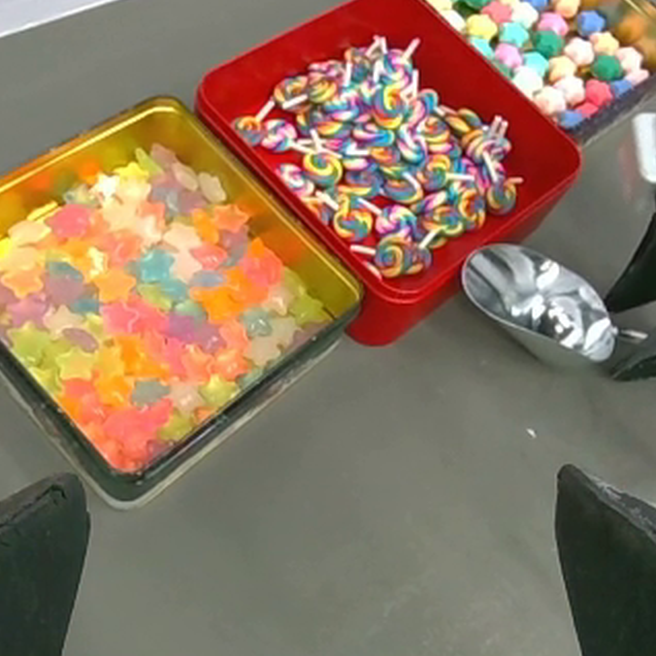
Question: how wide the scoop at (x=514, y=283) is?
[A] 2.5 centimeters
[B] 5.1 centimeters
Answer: [B]

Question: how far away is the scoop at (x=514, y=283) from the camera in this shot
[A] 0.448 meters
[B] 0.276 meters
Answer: [A]

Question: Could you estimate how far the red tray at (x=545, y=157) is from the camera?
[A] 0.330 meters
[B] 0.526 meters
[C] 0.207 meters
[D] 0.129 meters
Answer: [B]

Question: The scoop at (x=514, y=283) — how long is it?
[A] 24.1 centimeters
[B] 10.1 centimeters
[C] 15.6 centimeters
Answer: [B]

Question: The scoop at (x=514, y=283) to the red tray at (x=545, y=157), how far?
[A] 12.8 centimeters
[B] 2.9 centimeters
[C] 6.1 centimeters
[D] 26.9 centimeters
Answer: [A]

